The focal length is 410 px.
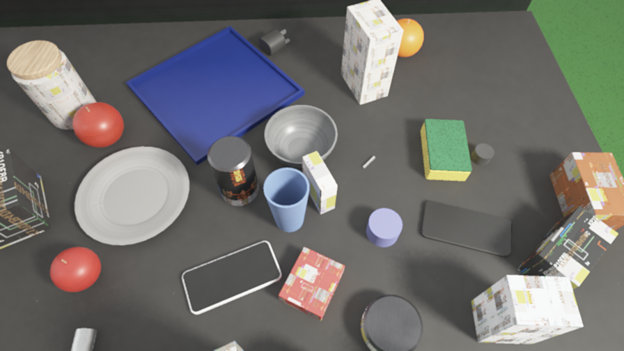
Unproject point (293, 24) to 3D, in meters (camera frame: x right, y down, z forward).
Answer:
(-0.043, -0.350, 0.951)

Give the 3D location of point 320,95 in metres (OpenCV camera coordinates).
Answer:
(0.018, -0.164, 0.840)

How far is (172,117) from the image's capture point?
2.641ft

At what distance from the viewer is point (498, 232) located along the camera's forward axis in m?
0.679

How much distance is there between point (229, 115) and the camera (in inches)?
31.83

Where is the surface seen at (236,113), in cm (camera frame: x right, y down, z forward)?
(-14.9, -12.2, 81.0)

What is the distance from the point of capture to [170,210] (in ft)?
2.269

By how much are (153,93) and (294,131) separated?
0.306 meters

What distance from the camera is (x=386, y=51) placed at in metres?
0.725

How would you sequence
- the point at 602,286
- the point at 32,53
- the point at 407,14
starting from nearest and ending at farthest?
the point at 602,286 < the point at 32,53 < the point at 407,14

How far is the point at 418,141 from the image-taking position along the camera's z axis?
30.81 inches

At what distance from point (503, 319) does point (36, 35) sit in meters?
1.078

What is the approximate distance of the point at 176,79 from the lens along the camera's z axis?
2.808ft

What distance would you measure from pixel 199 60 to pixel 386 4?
0.462 meters

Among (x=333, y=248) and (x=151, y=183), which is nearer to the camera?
(x=333, y=248)

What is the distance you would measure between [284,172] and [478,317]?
0.357 m

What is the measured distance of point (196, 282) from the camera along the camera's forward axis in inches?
24.92

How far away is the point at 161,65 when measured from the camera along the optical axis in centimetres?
86.3

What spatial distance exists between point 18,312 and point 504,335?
70.2 cm

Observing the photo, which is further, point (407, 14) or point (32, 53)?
point (407, 14)

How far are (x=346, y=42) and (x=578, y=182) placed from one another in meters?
0.469

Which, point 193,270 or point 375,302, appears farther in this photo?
point 193,270

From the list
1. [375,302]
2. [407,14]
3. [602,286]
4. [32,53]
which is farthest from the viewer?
[407,14]
